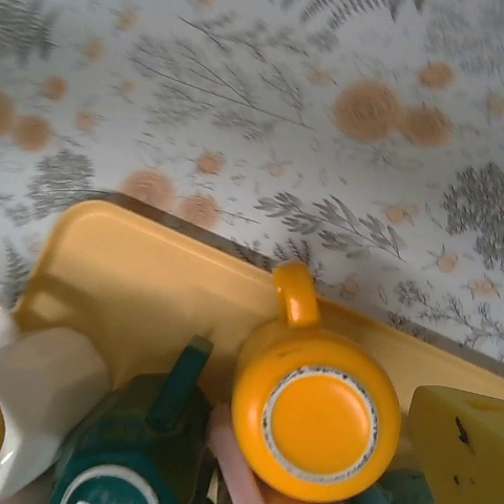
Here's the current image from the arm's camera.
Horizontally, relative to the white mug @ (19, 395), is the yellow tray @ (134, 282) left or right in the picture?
right
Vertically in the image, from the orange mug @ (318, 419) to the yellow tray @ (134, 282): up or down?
up
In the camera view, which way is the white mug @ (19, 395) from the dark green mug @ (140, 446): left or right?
left
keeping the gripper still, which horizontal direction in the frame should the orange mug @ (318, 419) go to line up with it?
left
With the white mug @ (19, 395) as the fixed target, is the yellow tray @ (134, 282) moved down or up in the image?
down
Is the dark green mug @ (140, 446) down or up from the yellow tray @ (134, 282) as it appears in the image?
down
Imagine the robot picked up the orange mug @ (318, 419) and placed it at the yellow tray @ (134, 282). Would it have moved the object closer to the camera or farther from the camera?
farther
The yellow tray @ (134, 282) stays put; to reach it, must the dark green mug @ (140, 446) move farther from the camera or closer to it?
farther
